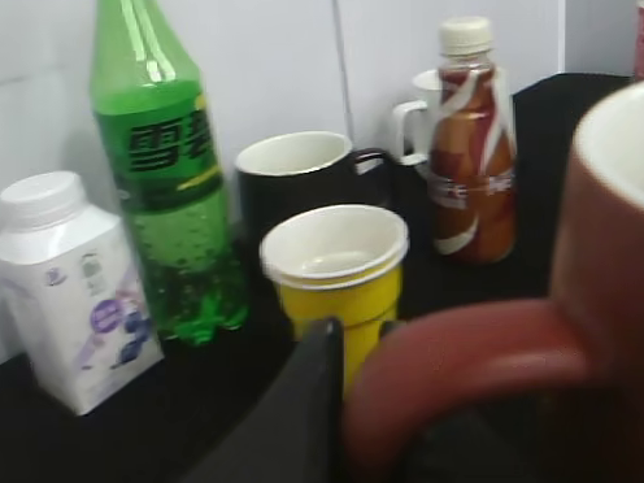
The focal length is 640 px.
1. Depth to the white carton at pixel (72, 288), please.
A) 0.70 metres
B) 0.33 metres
B) 0.33 metres
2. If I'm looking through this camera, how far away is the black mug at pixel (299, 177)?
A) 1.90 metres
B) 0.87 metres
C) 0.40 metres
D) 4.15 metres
C) 0.40 metres
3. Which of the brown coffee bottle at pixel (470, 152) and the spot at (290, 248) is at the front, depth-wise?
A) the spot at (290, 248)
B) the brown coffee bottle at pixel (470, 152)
A) the spot at (290, 248)
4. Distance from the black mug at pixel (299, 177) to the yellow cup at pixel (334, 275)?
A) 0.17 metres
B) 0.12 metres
B) 0.12 metres
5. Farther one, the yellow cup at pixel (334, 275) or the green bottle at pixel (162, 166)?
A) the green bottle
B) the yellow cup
A) the green bottle
